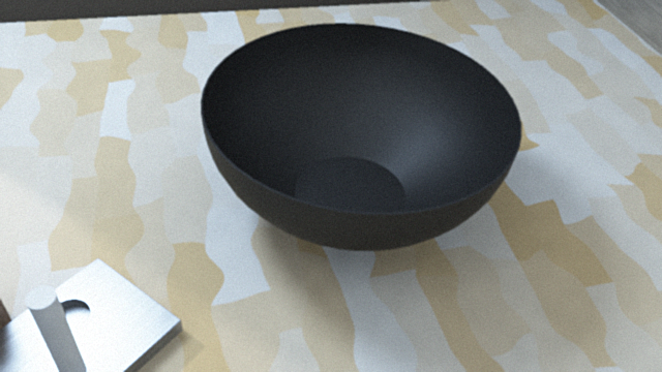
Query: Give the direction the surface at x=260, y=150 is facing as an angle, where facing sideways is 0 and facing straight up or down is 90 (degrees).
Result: 51
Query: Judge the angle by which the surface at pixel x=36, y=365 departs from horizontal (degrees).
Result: 0
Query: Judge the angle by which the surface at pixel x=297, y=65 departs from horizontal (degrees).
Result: 68
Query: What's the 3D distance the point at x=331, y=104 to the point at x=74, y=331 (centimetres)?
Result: 26
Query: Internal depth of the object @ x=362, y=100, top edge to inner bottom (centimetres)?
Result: 9
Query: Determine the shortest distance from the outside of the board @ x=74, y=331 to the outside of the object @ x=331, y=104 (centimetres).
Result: 8
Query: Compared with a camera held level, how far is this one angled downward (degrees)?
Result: 43
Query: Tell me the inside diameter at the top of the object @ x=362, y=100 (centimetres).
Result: 21
